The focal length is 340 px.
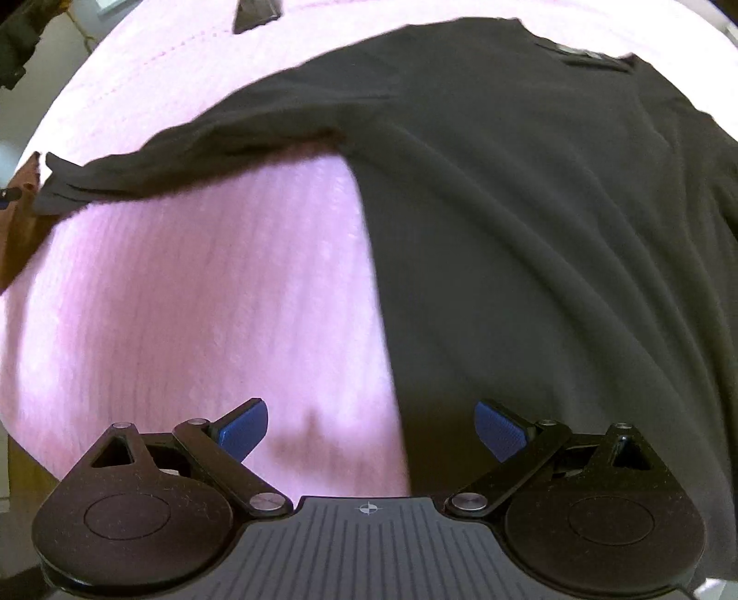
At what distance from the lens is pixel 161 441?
0.255 ft

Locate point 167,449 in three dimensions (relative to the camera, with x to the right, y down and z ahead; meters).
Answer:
(-0.056, 0.035, 0.077)

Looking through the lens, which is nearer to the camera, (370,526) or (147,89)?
(370,526)

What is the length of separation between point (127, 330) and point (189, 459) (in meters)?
0.21

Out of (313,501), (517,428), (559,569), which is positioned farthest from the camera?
(517,428)

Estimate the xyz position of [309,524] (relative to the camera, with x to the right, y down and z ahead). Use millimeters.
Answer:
(-11, 36, 53)

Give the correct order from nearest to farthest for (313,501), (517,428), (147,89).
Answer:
1. (313,501)
2. (517,428)
3. (147,89)

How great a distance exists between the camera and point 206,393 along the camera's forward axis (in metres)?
0.20

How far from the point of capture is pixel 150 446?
7.5cm

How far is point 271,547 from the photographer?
0.05m

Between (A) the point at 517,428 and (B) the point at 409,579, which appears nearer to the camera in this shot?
(B) the point at 409,579

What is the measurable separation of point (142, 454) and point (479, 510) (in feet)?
0.25

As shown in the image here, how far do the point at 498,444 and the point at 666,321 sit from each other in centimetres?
17.8

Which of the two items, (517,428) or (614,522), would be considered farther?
(517,428)

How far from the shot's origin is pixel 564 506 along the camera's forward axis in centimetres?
5.1

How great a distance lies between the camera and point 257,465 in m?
0.19

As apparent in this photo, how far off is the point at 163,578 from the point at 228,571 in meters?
0.01

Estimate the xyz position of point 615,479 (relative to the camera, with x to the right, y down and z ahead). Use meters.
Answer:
(0.053, 0.035, 0.055)

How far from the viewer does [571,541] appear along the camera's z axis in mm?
42

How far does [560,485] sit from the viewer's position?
58 mm

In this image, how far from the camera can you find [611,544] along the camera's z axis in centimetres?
3.8

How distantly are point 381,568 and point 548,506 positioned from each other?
0.03m
